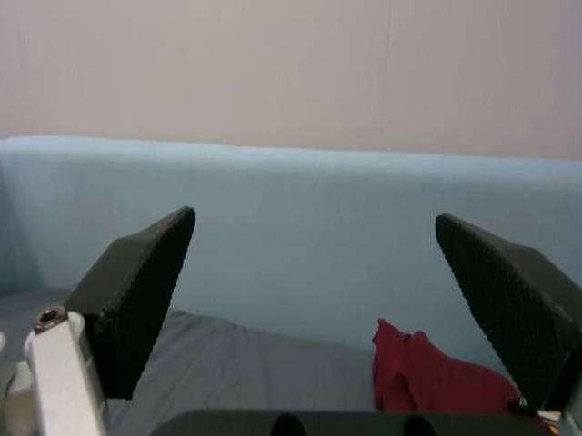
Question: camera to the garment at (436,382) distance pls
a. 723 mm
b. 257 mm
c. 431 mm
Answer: c

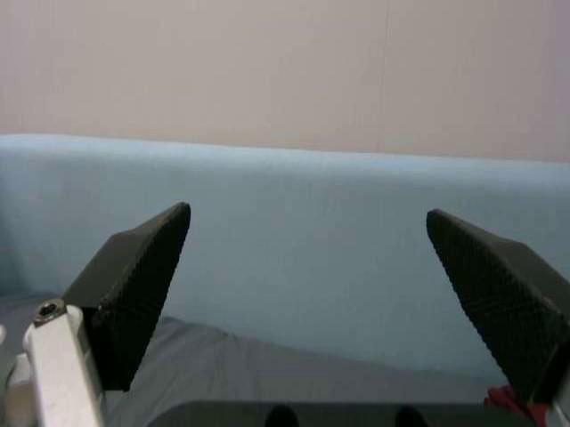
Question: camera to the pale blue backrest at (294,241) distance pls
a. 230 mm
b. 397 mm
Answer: b

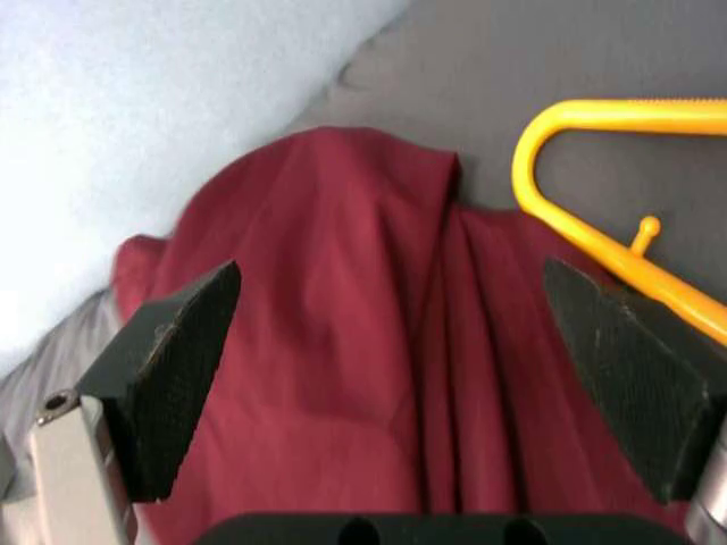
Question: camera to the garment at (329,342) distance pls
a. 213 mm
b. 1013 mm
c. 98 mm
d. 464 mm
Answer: a

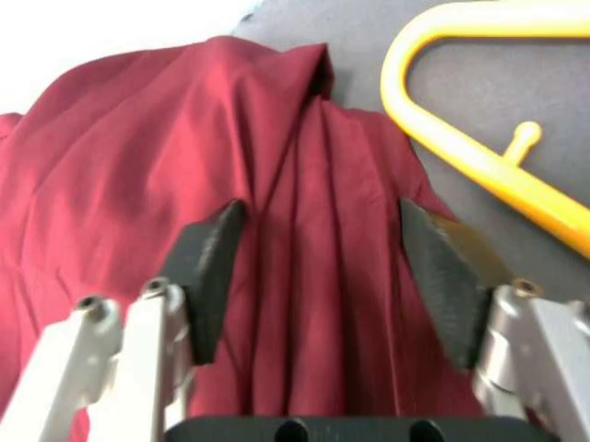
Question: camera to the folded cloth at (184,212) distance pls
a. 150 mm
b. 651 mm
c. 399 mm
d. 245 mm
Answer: a

